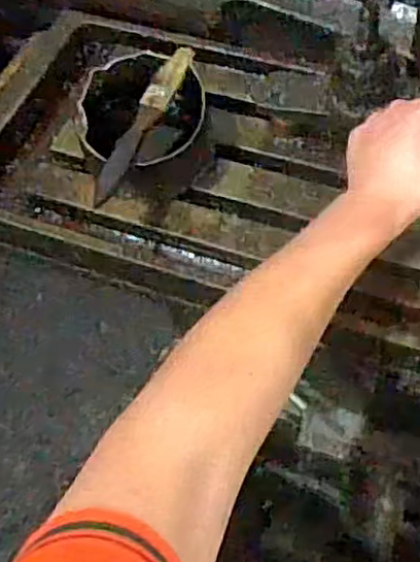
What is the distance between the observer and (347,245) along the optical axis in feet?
1.33

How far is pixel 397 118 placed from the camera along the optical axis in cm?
45.0

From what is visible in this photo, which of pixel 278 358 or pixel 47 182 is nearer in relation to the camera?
pixel 278 358

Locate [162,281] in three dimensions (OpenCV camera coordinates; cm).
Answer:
(-3.9, -0.1, 59.0)

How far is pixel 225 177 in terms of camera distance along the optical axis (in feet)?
1.83

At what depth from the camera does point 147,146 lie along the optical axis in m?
0.53

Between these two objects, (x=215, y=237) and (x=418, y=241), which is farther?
(x=215, y=237)

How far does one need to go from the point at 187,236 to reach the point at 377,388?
22.9 cm

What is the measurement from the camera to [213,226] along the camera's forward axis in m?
0.54

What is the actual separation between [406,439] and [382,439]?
0.02 metres

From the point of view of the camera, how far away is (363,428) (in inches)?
24.82

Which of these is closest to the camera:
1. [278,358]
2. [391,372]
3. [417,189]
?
[278,358]

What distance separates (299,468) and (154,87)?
351mm

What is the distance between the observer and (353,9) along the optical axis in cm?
61.3

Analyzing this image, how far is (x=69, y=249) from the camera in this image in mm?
559

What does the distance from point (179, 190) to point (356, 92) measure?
156mm

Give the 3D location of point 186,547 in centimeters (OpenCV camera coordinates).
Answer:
(-0.9, 10.8, 30.6)

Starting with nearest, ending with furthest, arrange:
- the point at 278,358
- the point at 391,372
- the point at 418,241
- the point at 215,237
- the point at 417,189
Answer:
the point at 278,358 → the point at 417,189 → the point at 418,241 → the point at 215,237 → the point at 391,372

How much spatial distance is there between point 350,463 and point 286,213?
0.771 feet

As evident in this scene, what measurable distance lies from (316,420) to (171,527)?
353 millimetres

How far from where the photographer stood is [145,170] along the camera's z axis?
0.53 m

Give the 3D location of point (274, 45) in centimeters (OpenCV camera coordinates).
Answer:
(6.1, -22.3, 63.8)

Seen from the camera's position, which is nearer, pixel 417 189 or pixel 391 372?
pixel 417 189
